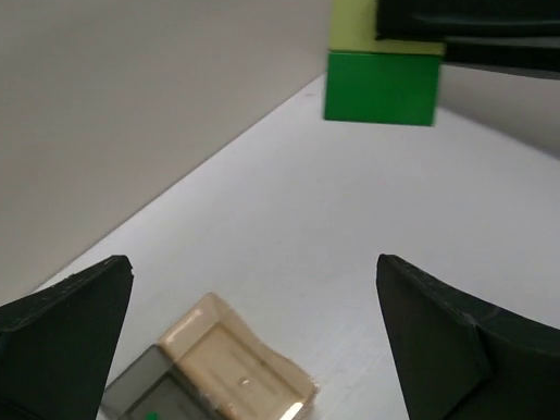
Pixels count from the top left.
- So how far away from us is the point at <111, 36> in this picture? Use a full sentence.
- In this image, the depth of the point at <111, 36> is roughly 46.3 centimeters.
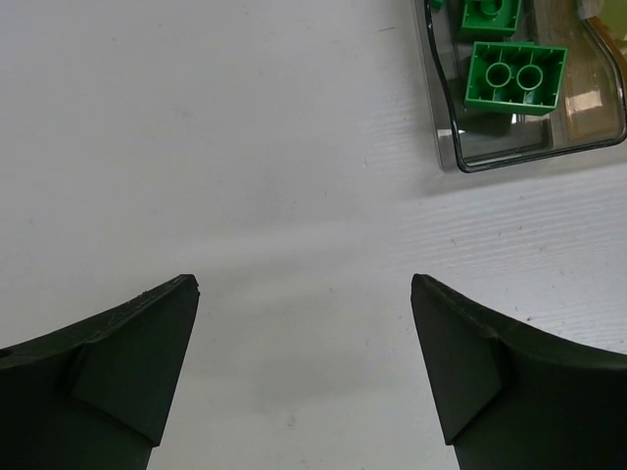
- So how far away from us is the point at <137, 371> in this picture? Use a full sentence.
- In this image, the depth of the point at <137, 371> is roughly 10.1 centimeters.
